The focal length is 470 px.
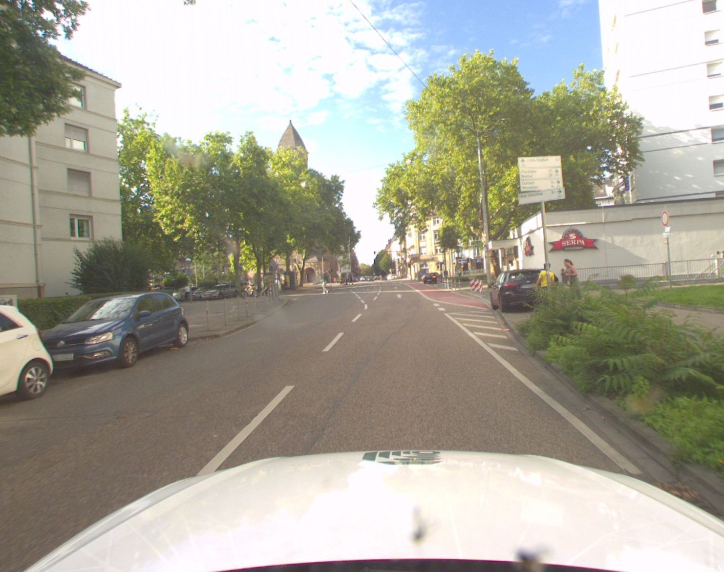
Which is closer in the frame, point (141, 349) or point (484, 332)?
point (141, 349)

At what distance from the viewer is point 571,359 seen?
20.0 ft

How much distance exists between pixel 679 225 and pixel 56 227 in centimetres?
3781

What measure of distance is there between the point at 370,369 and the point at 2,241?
23422 millimetres

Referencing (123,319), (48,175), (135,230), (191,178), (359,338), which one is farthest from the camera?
(135,230)

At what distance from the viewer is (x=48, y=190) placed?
3159cm

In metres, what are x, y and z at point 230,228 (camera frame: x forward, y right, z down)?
(54.50, -14.69, -6.50)

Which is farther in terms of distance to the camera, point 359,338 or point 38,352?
point 359,338

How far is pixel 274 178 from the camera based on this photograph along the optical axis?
61.1 meters

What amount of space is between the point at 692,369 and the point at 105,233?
124ft

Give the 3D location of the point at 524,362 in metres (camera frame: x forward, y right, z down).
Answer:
(7.66, 2.70, 1.24)

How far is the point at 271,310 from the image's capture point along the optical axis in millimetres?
22782

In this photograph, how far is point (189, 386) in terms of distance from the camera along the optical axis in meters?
7.13

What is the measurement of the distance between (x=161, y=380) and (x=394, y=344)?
454 cm

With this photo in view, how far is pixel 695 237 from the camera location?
976 inches

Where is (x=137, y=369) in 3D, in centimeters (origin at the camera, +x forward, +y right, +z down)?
(925, -418, 153)

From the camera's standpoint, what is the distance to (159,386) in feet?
24.0

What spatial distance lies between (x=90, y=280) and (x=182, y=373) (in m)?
20.4

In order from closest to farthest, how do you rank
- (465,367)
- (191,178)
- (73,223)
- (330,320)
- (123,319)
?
(465,367), (123,319), (330,320), (73,223), (191,178)

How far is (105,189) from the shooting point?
115 ft

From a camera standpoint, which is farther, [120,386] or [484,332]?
[484,332]

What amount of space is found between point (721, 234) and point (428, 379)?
86.1 feet

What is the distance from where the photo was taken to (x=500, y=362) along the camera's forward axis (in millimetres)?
7766
